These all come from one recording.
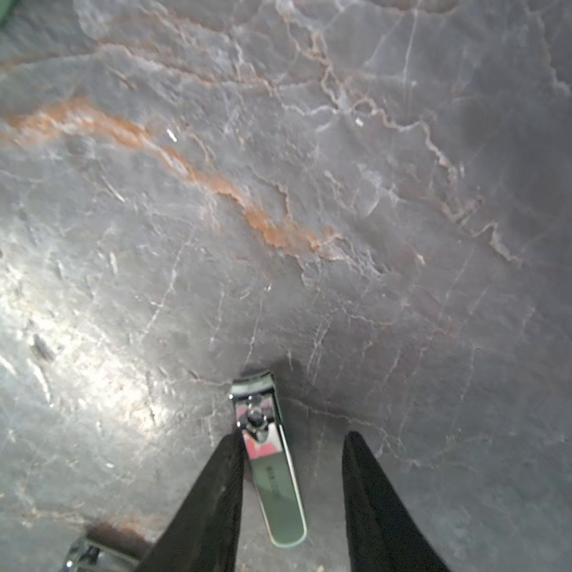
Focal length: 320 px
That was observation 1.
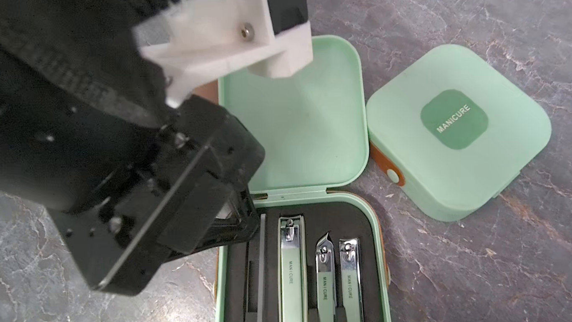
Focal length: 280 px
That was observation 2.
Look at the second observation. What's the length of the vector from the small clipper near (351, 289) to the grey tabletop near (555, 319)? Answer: approx. 13.3 cm
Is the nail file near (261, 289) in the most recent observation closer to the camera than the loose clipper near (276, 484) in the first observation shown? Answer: nope
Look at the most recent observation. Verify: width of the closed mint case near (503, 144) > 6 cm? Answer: yep
